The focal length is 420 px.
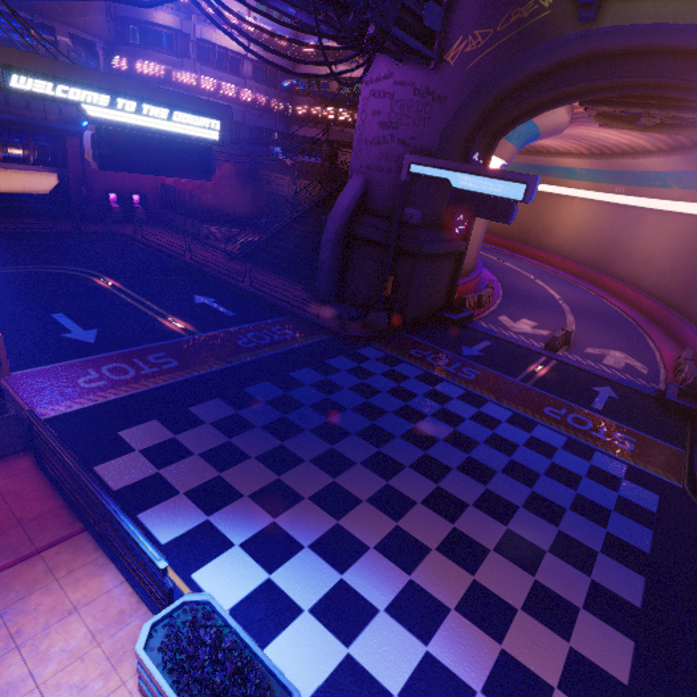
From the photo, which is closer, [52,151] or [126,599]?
[126,599]

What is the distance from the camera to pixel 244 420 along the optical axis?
11.6m

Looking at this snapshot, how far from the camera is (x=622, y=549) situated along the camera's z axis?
360 inches

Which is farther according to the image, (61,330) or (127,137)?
(61,330)

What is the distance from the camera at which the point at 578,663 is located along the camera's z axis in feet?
21.9

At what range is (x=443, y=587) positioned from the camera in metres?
7.65

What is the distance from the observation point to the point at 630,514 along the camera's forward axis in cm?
1026

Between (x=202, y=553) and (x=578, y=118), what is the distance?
31.1m

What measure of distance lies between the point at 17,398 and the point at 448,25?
1925 cm

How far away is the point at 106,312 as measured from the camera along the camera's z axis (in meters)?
16.9

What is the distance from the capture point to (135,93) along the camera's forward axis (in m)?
8.63

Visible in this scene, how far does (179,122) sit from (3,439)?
24.5 ft

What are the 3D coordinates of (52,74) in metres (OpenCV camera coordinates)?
(-4.99, -4.62, 7.61)

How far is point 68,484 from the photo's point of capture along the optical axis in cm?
782

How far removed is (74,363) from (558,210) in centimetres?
5031

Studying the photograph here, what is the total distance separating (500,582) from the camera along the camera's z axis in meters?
7.91

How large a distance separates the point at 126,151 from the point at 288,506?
7938mm

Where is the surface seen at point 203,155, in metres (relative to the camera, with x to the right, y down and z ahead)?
(-3.29, -4.40, 10.05)

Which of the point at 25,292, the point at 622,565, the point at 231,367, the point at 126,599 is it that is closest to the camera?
the point at 126,599

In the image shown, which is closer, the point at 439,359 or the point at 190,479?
the point at 190,479

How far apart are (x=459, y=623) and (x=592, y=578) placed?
335cm

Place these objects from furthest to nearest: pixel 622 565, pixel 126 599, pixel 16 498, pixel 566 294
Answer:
pixel 566 294, pixel 622 565, pixel 16 498, pixel 126 599

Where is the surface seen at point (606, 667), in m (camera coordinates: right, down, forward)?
(4.29, 5.29, 6.65)
